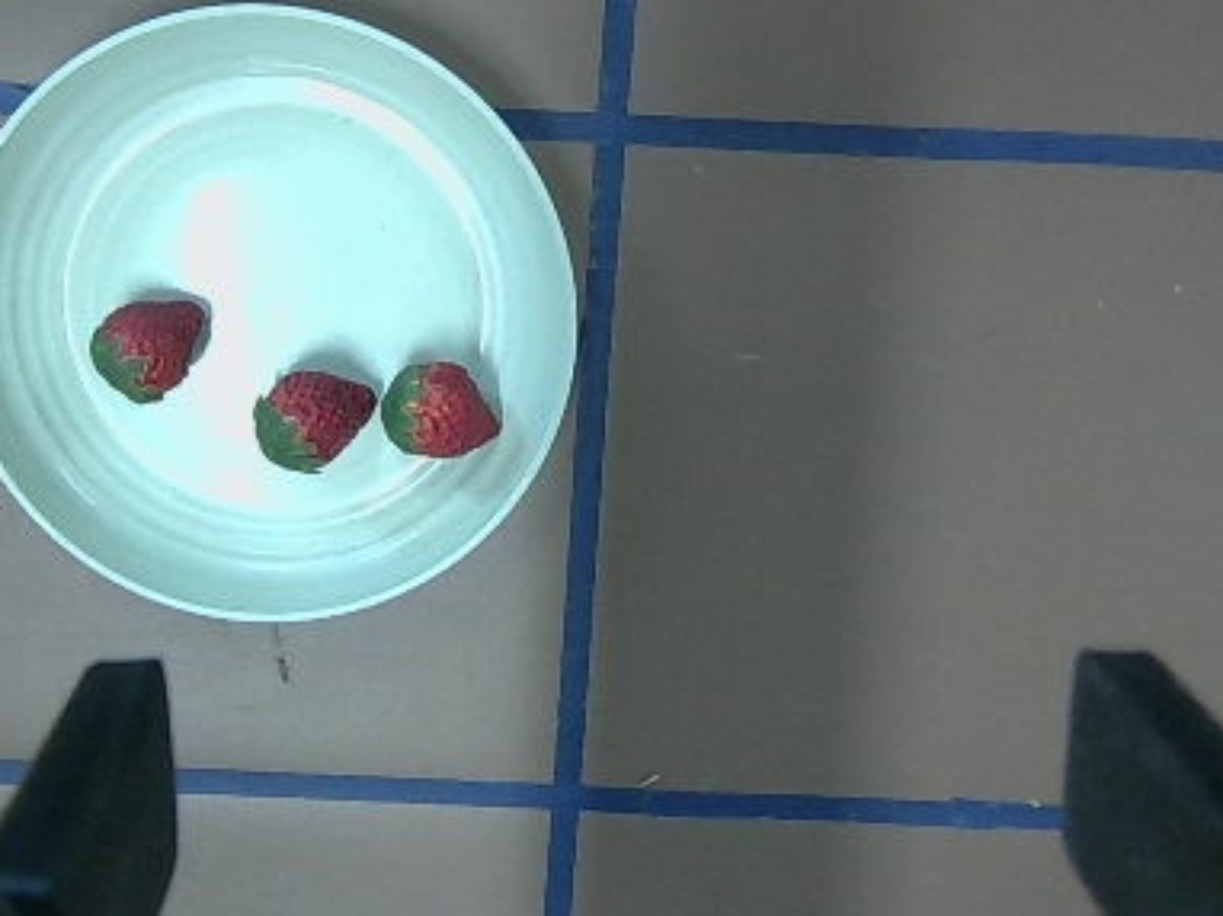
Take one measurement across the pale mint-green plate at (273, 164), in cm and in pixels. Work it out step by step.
True span: about 19.6 cm
Edges: (260, 8), (260, 619)
Apparent span = 619 - 8 = 611 px
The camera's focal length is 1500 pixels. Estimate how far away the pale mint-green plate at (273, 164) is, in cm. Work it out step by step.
Distance from the camera = focal length * true span / apparent span = 1500 * 19.6 / 611 = 48.1 cm
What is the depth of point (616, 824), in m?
0.535
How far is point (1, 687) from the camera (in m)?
0.524
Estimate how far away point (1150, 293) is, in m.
0.492
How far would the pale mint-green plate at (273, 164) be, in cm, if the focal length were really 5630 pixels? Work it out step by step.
Distance from the camera = focal length * true span / apparent span = 5630 * 19.6 / 611 = 180.6 cm
